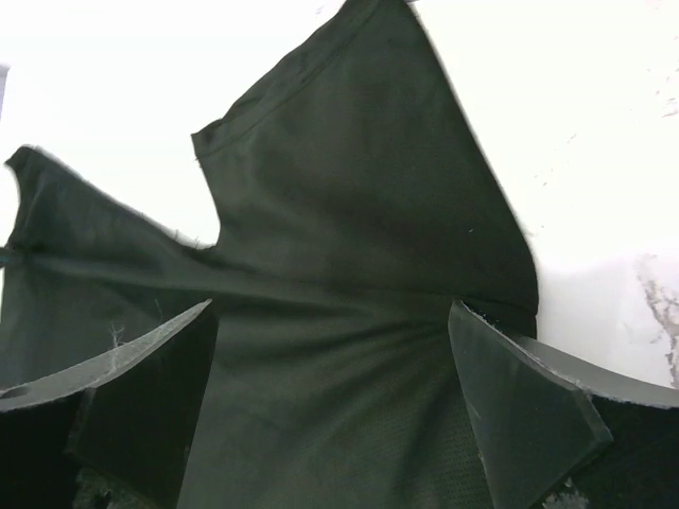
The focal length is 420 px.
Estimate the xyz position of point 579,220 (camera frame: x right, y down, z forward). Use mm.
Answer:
(79, -12, 134)

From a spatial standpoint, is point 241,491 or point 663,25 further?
point 241,491

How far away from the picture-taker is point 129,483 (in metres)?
0.087

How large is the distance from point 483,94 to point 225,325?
6.84 inches

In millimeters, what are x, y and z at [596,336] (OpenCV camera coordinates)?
(82, 26, 129)

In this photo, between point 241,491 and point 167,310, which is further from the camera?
point 167,310

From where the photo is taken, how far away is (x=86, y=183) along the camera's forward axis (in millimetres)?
367

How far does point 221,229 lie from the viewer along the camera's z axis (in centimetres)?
24.6

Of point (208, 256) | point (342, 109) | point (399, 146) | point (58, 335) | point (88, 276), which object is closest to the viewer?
point (399, 146)

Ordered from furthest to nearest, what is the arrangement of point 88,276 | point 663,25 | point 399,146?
point 88,276 > point 399,146 > point 663,25

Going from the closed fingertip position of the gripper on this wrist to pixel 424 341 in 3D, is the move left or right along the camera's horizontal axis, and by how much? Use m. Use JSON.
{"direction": "right", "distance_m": 0.037}

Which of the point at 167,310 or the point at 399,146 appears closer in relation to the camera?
the point at 399,146

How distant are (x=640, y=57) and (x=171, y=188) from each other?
26.2cm

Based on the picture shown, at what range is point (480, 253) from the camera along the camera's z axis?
0.500 ft

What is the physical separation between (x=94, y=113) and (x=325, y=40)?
0.272 metres

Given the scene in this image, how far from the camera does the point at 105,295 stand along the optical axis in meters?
0.326

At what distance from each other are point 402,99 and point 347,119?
2.9cm

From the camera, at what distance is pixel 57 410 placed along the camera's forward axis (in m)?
0.065

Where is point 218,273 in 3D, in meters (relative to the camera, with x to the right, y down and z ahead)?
(-0.070, 0.010, 0.241)

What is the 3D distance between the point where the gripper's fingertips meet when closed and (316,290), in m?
0.051

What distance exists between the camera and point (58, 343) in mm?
374

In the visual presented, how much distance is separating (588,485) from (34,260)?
1.606ft

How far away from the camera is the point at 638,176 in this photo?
0.411ft

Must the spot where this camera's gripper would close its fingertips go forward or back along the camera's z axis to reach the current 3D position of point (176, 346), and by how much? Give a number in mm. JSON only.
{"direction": "back", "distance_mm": 37}

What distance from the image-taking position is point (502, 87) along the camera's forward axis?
0.499 ft

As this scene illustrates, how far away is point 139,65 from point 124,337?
0.697 feet

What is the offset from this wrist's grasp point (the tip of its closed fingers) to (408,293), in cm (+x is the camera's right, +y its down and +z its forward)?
(3.1, -0.5, 2.1)
